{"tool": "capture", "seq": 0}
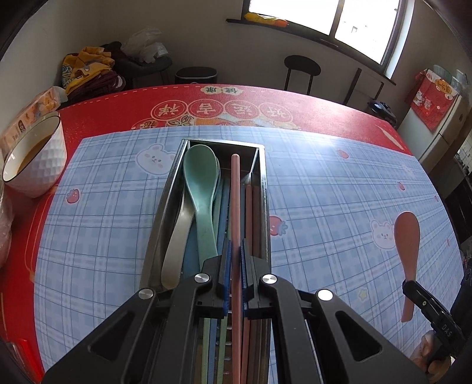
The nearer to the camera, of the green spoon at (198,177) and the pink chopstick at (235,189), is the pink chopstick.
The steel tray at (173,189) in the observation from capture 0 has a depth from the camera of 16 cm.
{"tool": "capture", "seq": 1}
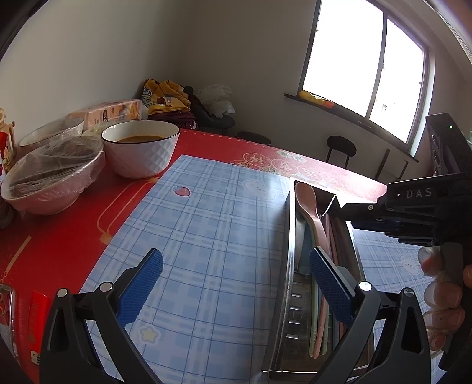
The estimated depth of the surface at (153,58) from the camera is 68 cm.
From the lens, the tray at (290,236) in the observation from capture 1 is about 18 cm away.
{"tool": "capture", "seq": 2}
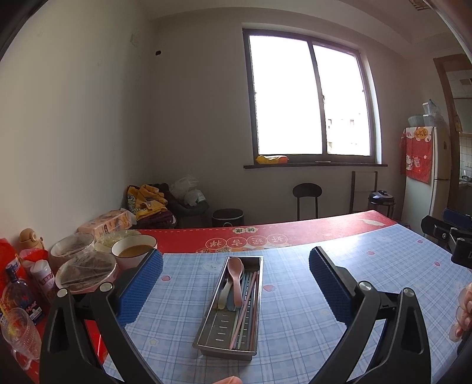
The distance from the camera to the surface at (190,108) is 131 cm.
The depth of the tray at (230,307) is 32 cm.
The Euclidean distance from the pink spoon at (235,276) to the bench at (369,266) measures 37 cm.
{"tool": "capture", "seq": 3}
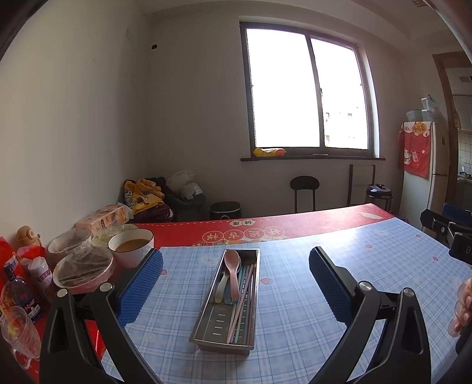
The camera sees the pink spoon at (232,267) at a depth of 40 cm.
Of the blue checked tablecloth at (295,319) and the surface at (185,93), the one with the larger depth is the surface at (185,93).
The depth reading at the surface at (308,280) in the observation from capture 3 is 36 cm.
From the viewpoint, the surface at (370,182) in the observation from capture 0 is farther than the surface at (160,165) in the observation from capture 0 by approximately 4 cm.
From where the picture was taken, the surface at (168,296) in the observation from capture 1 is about 14 cm away.
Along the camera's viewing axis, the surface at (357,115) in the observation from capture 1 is 114 cm out.
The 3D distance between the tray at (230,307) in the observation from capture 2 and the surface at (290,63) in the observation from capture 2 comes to 190 cm.
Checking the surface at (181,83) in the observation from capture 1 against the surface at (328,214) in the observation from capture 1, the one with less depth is the surface at (328,214) in the observation from capture 1.
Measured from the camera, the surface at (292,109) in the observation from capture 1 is 110 cm away.
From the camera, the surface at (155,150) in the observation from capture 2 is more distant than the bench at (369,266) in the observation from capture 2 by 98 cm.
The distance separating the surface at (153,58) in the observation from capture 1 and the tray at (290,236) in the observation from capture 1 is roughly 103 cm.
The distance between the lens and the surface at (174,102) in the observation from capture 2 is 129 cm.
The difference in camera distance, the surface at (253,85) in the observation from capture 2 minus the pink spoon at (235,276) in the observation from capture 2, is 96 cm.
